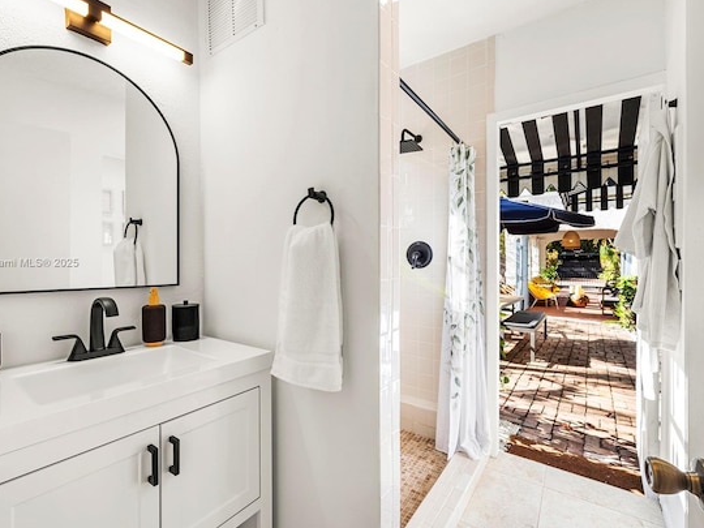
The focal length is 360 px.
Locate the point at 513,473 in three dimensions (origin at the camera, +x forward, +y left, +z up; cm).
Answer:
(223, -96, -126)

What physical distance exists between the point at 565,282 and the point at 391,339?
10328mm

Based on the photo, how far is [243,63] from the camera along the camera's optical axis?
58.5 inches

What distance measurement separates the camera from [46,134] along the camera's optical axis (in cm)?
121

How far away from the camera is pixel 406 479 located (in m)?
2.17

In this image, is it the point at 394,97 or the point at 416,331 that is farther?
the point at 416,331

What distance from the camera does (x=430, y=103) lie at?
2.71 meters

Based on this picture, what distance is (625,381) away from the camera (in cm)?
397

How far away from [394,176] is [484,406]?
5.96 feet

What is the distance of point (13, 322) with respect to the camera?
1150mm

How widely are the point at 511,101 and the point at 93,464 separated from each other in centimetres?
271

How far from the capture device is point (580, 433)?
2765mm

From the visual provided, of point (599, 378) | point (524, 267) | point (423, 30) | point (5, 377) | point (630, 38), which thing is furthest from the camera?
point (524, 267)

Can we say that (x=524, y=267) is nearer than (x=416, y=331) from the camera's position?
No

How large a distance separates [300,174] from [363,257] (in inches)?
15.9

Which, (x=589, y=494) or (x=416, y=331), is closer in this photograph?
(x=589, y=494)

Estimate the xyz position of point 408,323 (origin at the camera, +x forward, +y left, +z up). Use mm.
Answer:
(2782, -423, -458)

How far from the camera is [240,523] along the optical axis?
127cm

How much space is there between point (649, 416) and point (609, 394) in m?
1.85

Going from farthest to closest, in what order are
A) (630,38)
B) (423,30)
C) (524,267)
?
(524,267), (423,30), (630,38)

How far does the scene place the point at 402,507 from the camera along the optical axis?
1.91 m

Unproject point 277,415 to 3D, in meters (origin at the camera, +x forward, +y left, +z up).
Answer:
(1.43, 0.30, -0.61)

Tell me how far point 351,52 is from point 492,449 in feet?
7.95
